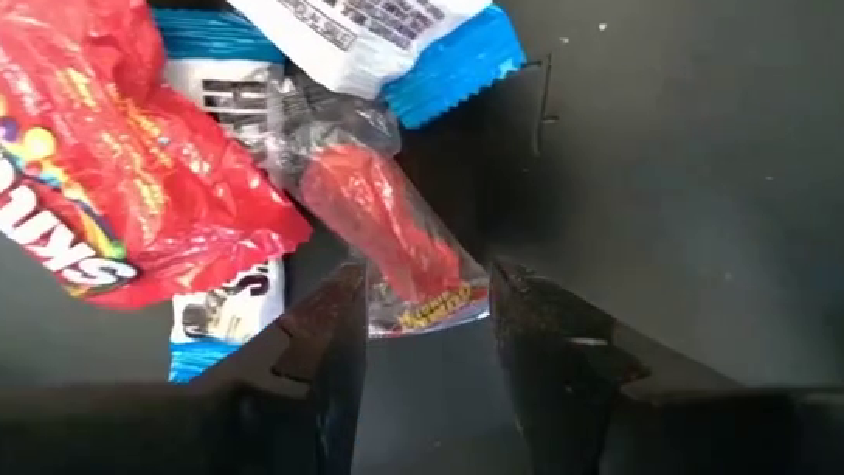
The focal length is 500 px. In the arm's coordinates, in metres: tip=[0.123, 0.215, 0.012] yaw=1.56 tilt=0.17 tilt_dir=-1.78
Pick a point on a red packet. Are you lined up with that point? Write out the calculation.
Red packet: pixel (41, 120)
Where the gripper would land: (436, 277)
Error right in the picture ≈ -0.073 m
Error up in the picture ≈ 0.036 m
Picture right, in the arm's axes = (cos(yaw), sin(yaw)) = (cos(1.56), sin(1.56)) = (0.011, 1.000)
Picture up, in the arm's axes = (-sin(yaw), cos(yaw)) = (-1.000, 0.011)
Move = error right · picture right + error up · picture up = -0.073 · (0.011, 1.000) + 0.036 · (-1.000, 0.011) = (-0.037, -0.073) m
Target = tip + move = (0.123, 0.215) + (-0.037, -0.073) = (0.086, 0.142) m
Length of the move = √((-0.037)² + (-0.073)²) = 0.082 m
Lined up (within 0.02 m)? 0.082 ≥ 0.02, so no
